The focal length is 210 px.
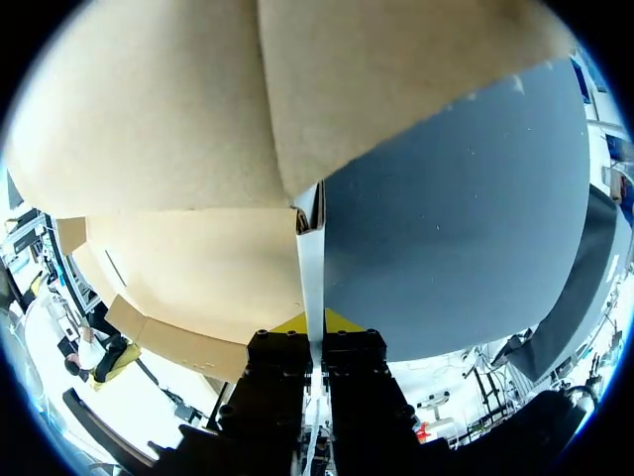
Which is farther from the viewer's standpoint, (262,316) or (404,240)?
(404,240)

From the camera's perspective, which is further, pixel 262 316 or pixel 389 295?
pixel 389 295

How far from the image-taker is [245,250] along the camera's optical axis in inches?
3.98

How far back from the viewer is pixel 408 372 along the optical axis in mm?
1332

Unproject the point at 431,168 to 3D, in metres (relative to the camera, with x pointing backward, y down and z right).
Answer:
(-0.129, -0.051, 0.081)

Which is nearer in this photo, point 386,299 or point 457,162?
point 457,162

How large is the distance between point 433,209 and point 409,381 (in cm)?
191.6

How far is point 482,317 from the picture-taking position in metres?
0.175

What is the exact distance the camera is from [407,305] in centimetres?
17.5

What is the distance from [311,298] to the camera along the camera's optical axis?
0.208 ft

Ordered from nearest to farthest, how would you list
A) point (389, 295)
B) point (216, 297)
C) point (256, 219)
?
point (256, 219) < point (216, 297) < point (389, 295)

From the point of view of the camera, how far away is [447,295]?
0.167m

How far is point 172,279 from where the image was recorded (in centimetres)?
11.9

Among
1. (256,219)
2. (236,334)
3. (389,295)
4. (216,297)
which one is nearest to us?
(256,219)

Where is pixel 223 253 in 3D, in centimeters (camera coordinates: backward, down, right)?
(-10.3, 0.8, -5.1)

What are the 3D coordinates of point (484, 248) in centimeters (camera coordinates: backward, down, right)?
(-14.5, 0.9, 15.1)

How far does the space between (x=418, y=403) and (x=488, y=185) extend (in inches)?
101.15

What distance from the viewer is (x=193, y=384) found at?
100.7 cm

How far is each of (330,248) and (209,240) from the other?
0.091 metres

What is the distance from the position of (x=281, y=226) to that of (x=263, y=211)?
0.011 m

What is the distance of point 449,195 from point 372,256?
7.8cm

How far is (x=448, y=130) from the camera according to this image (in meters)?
0.116

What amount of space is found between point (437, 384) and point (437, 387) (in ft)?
0.282
